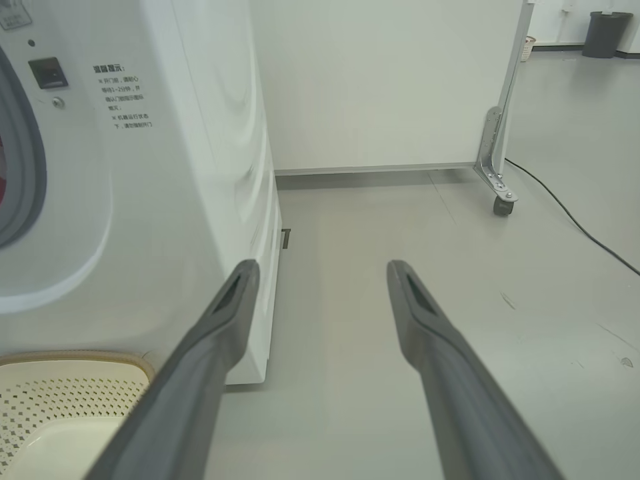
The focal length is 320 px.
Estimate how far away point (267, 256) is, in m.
0.610
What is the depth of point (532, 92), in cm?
172.5
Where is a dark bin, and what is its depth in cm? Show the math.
Location: (606, 29)
Opposite edges: (588, 30), (621, 37)
Apparent span = √((621 − 588)² + (37 − 30)²) = 34 px
Physical span ≈ 26.0 cm
Distance from the camera = focal length × physical span ÷ apparent span = 320 × 26.0 ÷ 34 = 244.7 cm
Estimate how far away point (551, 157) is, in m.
1.091
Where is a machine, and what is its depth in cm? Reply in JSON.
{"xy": [184, 147], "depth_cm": 26.2}
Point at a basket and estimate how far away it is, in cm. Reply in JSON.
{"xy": [36, 407], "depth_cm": 46.3}
